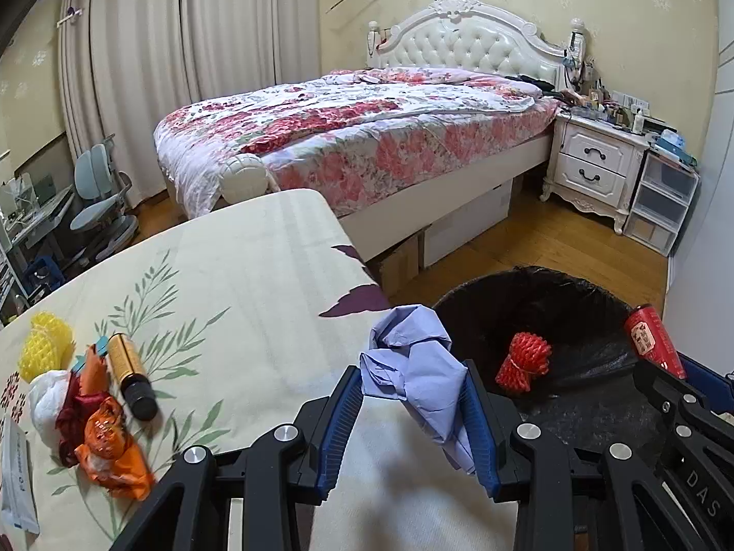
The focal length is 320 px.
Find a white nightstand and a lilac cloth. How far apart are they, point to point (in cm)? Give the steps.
White nightstand: pixel (594, 159), depth ≈ 135.6 cm
Lilac cloth: pixel (409, 366), depth ≈ 11.2 cm
Gap across the image ≈ 125.3 cm
Depth gap = 135.6 - 11.2 = 124.4 cm
Distance = sqrt(gap across the image^2 + depth gap^2) = sqrt(125.3^2 + 124.4^2) = 176.6 cm
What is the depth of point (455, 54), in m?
1.822
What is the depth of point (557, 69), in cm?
146.1
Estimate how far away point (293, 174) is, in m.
0.579
